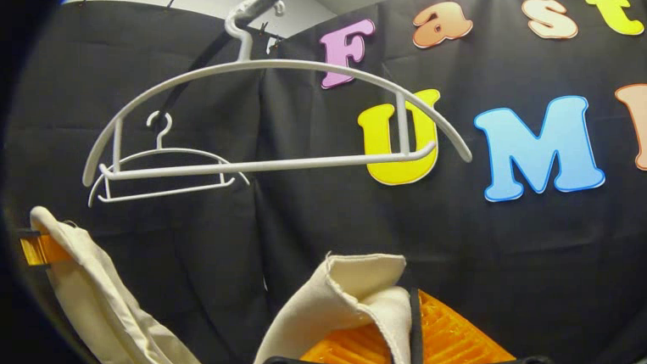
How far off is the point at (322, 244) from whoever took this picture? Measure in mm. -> The point at (322, 244) sits about 964mm away.
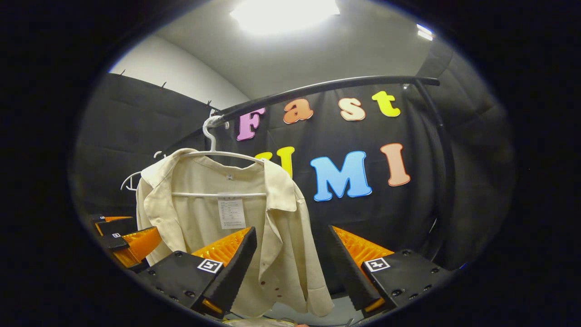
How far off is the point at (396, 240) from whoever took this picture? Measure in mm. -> The point at (396, 240) sits about 614mm away.
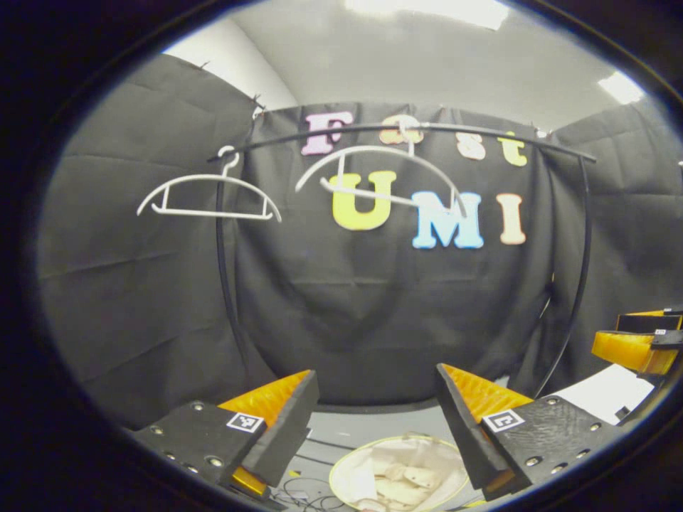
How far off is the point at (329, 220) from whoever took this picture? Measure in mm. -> The point at (329, 220) sits about 1076mm away.
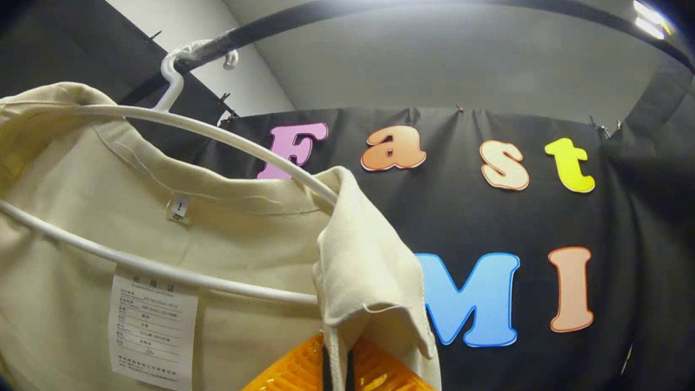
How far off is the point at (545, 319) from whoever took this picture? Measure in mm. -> The point at (545, 319) sits about 497mm away.
